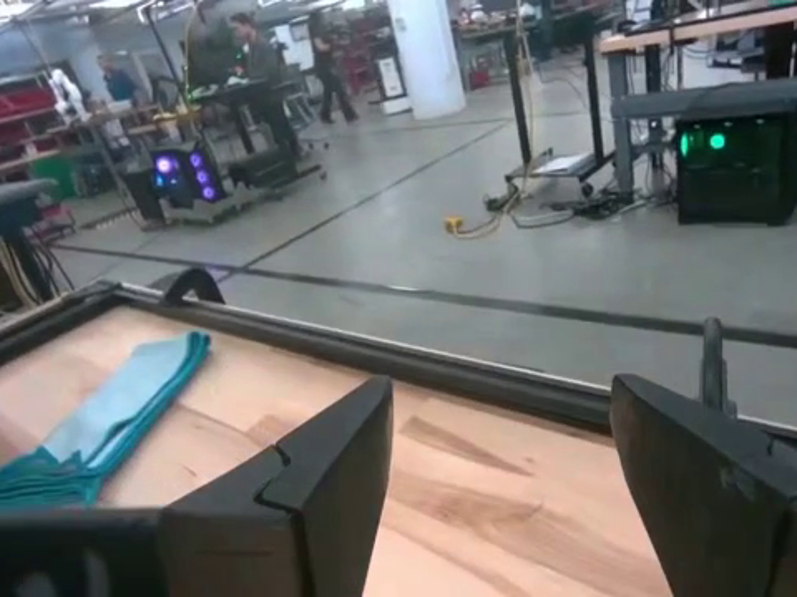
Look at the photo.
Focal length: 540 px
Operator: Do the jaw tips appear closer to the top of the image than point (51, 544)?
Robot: yes
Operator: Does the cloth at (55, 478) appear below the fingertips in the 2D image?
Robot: yes
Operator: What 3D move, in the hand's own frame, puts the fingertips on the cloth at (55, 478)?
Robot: 294 millimetres left; 197 millimetres down; 217 millimetres forward
